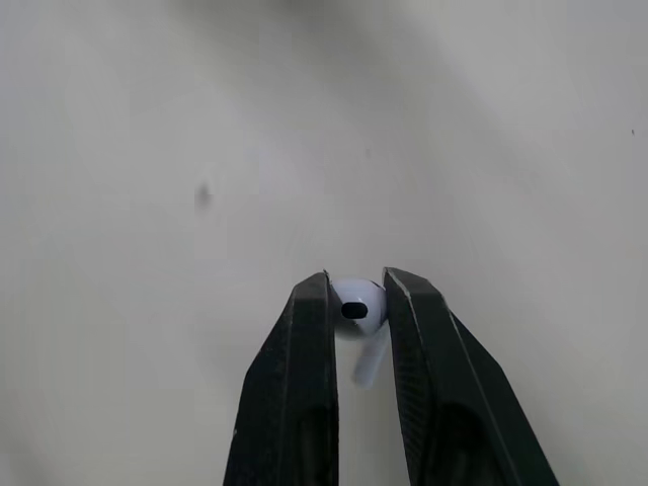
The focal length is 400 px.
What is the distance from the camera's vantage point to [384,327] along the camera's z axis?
3.84 inches

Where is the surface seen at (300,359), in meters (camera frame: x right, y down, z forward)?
(-0.004, 0.019, 0.067)

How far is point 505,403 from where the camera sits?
61mm

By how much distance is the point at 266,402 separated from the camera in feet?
0.205

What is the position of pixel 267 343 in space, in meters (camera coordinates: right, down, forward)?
(-0.011, 0.018, 0.072)

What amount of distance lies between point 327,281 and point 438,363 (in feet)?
0.106

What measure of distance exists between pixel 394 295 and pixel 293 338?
0.027 metres

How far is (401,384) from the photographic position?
0.079 m

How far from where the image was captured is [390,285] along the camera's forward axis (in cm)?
9.2

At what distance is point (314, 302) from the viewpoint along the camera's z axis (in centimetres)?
7.9

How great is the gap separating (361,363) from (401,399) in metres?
0.025

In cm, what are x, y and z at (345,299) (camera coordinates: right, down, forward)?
(0.5, 1.2, 9.3)

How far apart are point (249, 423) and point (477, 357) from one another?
39mm

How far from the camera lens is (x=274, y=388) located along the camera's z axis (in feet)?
0.210

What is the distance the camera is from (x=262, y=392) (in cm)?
6.4

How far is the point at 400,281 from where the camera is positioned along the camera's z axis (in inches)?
3.42
